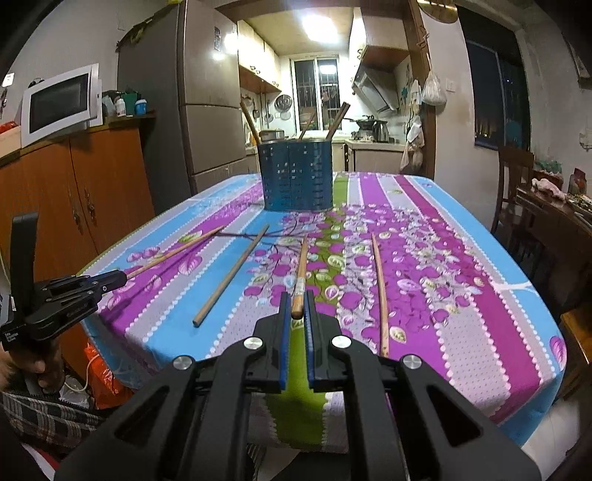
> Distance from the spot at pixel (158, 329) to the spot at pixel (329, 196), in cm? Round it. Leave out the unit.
37
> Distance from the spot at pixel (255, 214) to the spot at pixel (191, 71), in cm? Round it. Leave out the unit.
92
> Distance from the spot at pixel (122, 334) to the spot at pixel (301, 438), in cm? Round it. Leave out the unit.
22
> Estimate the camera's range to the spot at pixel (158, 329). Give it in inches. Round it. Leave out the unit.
8
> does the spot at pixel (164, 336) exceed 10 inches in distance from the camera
no
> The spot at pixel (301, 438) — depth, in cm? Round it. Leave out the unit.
14
